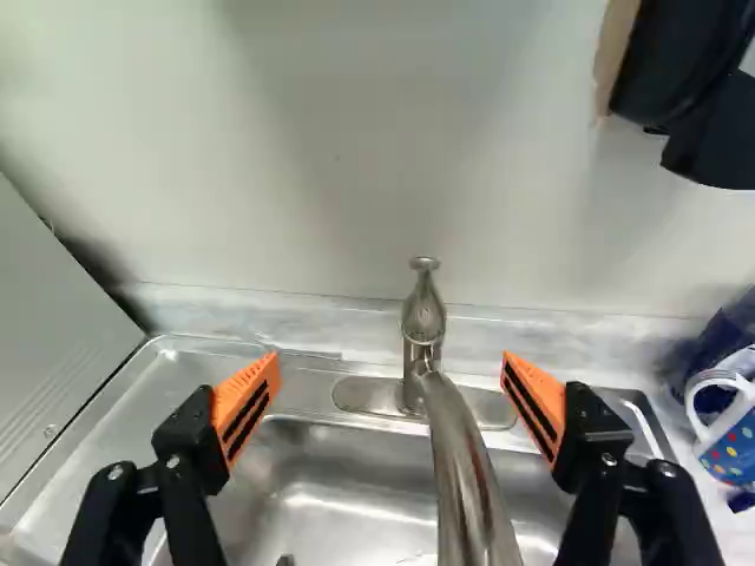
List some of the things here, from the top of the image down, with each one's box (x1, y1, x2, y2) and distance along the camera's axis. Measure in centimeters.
1. silver metal faucet: [400, 257, 523, 566]; 14.7 cm
2. stainless steel sink: [0, 337, 672, 566]; 48.9 cm

